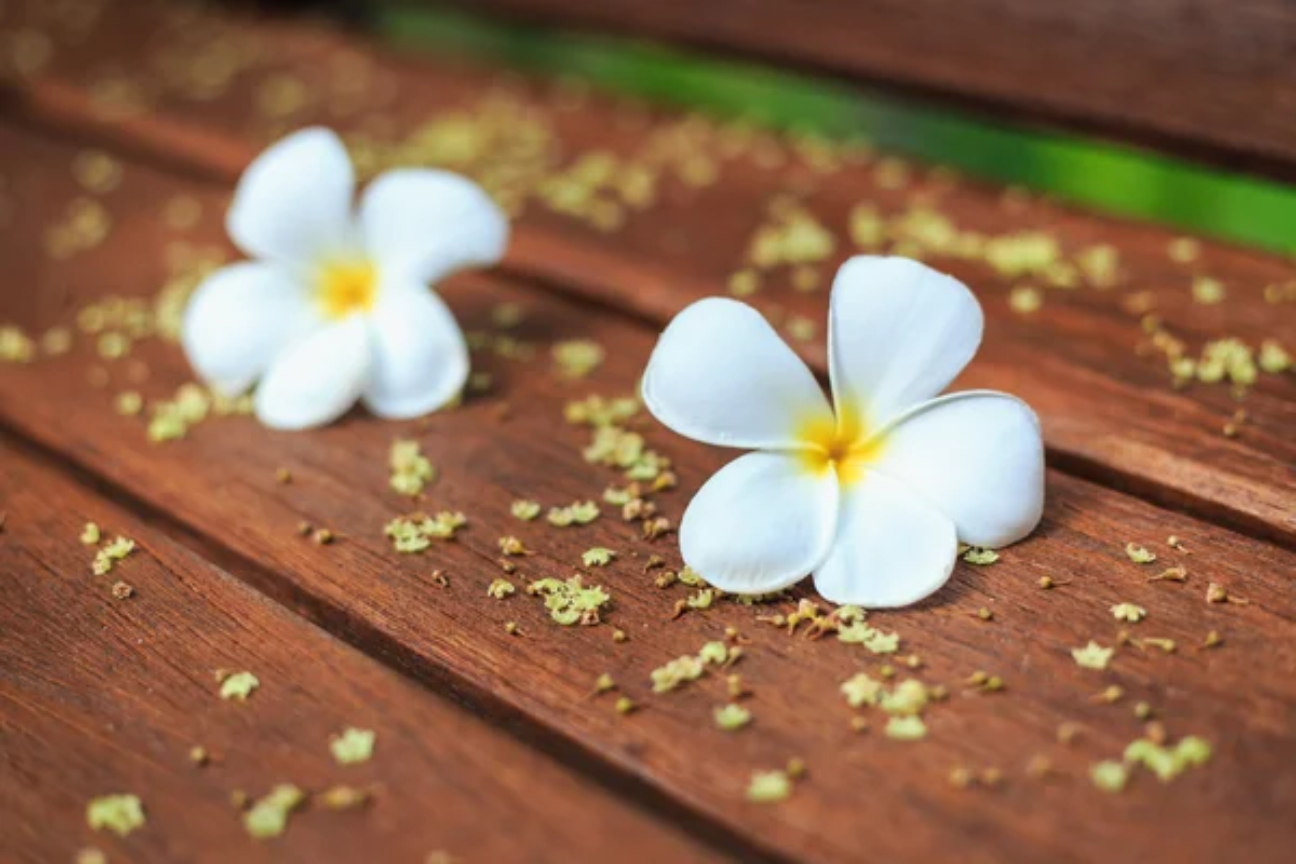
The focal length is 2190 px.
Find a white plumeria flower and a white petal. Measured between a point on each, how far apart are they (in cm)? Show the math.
White plumeria flower: at (856, 448), depth: about 38.0 cm
White petal: at (731, 381), depth: about 37.2 cm
Offset in the image plane: about 2.5 cm
Depth offset = 38.0 - 37.2 = 0.8 cm
Total distance = sqrt(offset in the image plane^2 + depth offset^2) = sqrt(2.5^2 + 0.8^2) = 2.6 cm
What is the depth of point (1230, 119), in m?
0.492
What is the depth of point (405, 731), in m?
0.347
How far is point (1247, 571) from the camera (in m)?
0.369
